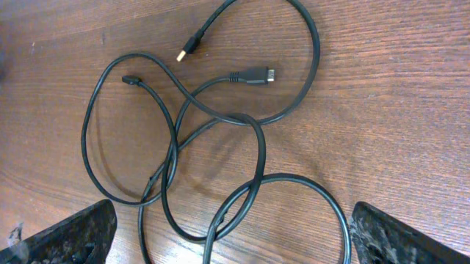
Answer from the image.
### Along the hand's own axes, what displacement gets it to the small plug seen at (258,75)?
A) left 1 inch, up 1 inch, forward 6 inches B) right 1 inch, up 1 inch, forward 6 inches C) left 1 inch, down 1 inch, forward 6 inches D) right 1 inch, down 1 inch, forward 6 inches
B) right 1 inch, up 1 inch, forward 6 inches

